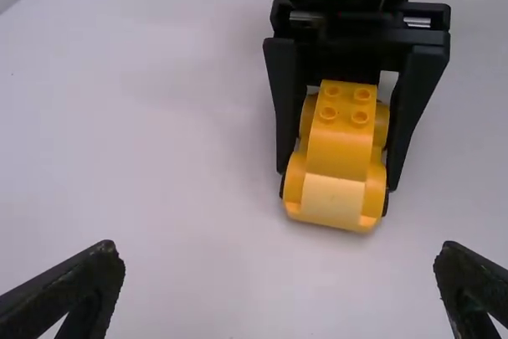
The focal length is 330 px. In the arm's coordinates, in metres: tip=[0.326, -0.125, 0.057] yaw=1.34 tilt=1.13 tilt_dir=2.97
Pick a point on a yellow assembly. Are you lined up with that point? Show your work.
Yellow assembly: pixel (336, 180)
Where the gripper would land if it went straight down: (300, 319)
Offset right in the image ≈ 0.025 m
Offset up in the image ≈ 0.059 m
Image right, in the arm's axes = (cos(yaw), sin(yaw)) = (cos(1.34), sin(1.34)) = (0.229, 0.973)
Image up, in the arm's axes = (-sin(yaw), cos(yaw)) = (-0.973, 0.229)
Move = offset right · image right + offset up · image up = 0.025 · (0.229, 0.973) + 0.059 · (-0.973, 0.229) = (-0.052, 0.038) m
Target = tip + move = (0.326, -0.125) + (-0.052, 0.038) = (0.274, -0.087) m
Length of the move = √((-0.052)² + 0.038²) = 0.064 m
Lined up (within 0.02 m)? 0.064 ≥ 0.02, so no
